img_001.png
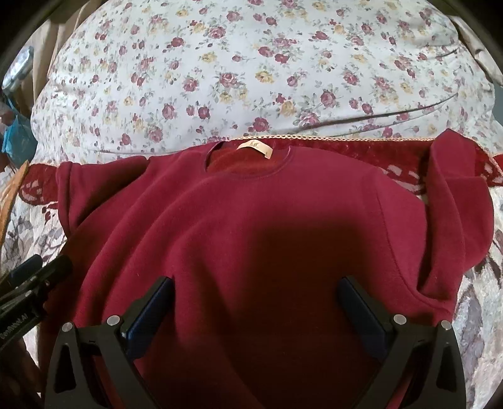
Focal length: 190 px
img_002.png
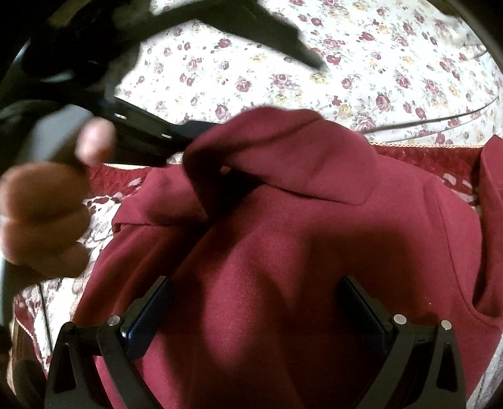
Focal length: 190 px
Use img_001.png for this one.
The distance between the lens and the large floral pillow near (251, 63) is 9 inches.
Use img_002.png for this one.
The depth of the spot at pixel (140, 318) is 3 inches.
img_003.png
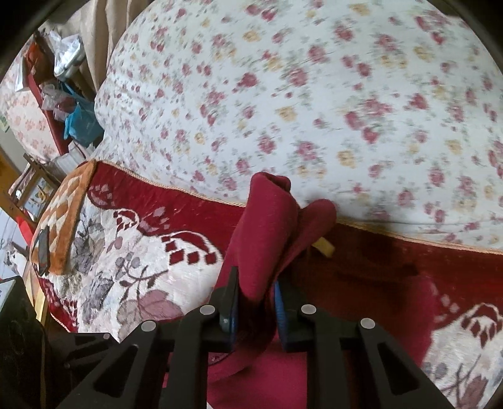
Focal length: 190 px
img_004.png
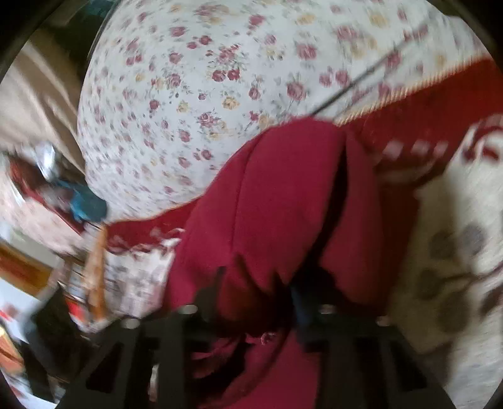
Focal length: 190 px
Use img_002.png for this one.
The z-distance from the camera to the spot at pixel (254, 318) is 4 inches.
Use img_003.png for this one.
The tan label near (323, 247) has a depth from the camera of 10 inches.
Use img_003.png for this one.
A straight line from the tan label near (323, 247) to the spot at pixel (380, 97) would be 9 inches long.
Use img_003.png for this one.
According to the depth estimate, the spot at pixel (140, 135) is 16 inches from the camera.
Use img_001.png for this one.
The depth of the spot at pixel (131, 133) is 12 inches.
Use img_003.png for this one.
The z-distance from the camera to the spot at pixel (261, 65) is 9 inches.
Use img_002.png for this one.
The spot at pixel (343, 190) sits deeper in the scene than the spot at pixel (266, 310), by 2 inches.
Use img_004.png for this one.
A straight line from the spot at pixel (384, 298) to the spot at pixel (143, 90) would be 20 inches long.
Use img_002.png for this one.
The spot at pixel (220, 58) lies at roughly 10 inches from the camera.
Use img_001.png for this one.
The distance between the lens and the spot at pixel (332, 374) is 3 inches.
